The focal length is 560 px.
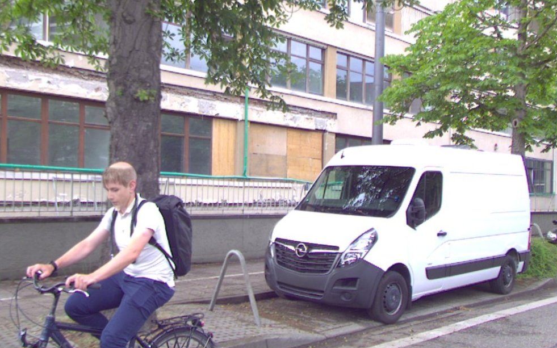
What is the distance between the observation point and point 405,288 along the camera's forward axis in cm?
775

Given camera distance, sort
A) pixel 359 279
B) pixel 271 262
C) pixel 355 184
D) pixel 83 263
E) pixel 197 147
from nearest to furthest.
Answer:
pixel 83 263, pixel 359 279, pixel 271 262, pixel 355 184, pixel 197 147

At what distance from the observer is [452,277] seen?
8.63 m

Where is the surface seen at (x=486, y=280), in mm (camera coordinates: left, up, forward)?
(-3618, -1789, 10064)

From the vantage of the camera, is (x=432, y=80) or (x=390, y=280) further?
(x=432, y=80)

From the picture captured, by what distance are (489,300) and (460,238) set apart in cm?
149

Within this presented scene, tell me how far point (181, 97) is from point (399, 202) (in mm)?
15555

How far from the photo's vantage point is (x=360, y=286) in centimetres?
715

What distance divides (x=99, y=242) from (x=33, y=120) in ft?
53.6

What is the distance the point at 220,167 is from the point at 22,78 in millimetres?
8745

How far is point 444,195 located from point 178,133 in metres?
15.4

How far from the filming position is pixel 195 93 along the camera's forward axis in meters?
22.7

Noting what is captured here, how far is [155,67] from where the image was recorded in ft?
18.5

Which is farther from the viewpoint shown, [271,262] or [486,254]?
[486,254]

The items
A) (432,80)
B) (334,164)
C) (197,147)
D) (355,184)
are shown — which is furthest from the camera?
(197,147)

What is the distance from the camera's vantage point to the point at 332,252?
24.3 ft

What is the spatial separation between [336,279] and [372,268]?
47 cm

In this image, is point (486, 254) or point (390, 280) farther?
point (486, 254)

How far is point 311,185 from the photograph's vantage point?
9098 mm

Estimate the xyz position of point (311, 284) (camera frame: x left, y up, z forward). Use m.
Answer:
(-0.43, -1.42, 7.49)

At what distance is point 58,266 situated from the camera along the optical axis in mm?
3239

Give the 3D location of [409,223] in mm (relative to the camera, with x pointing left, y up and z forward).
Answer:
(-1762, -653, 7782)

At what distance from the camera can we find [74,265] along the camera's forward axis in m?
3.33
